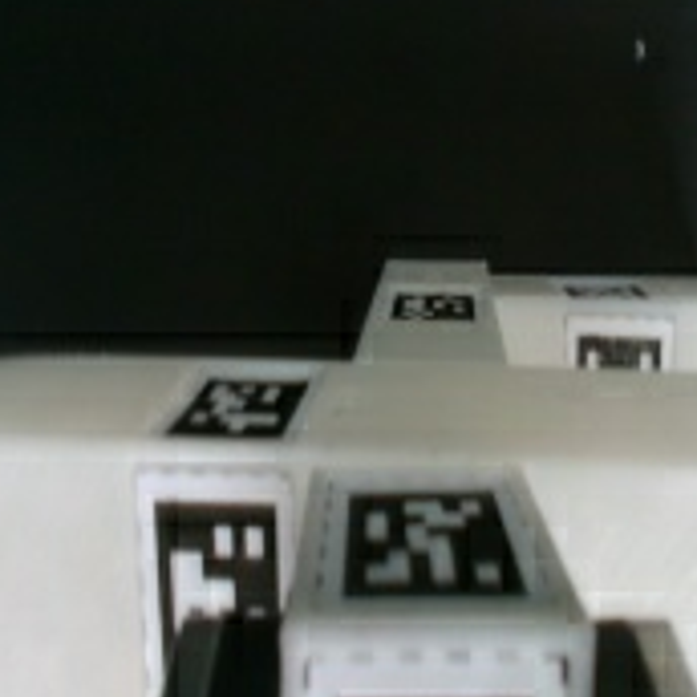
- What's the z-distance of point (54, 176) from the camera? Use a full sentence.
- Measured from the camera, point (54, 176) is 20.5 centimeters away.
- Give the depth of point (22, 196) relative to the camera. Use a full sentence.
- The camera depth at point (22, 196) is 20.7 centimeters.
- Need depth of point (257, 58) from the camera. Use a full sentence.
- The distance from the camera to point (257, 58) is 19.0 centimeters.
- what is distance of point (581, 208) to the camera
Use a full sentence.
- The estimated depth of point (581, 208) from the camera is 18.2 centimeters.
